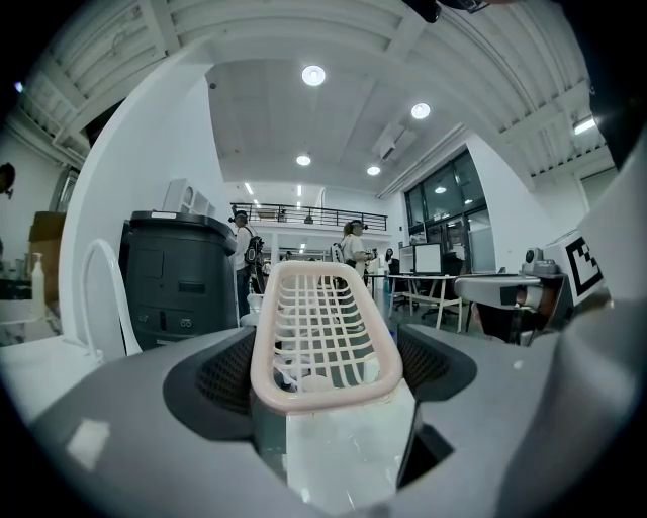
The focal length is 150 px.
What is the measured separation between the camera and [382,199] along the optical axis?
6.890 m

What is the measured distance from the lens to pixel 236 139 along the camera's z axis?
400.6 centimetres

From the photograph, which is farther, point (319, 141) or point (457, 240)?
point (319, 141)

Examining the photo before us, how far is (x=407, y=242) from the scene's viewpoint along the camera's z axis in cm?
586.0

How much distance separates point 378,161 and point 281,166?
387.1 cm

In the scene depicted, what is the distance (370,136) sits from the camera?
4.250 meters

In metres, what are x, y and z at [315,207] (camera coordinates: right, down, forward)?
(-0.389, -2.046, 6.172)

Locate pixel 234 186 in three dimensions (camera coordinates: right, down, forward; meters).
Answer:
(-3.955, -3.053, 5.704)

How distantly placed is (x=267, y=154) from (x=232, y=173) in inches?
74.54

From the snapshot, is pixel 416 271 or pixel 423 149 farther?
pixel 423 149

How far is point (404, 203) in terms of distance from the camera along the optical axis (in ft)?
19.597

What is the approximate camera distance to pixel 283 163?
5.359m

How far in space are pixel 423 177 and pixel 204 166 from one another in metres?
6.417

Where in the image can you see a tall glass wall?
[446,211]

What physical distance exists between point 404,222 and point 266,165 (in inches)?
240.81

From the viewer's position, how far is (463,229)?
351.1 cm

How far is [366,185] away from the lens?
6638 mm
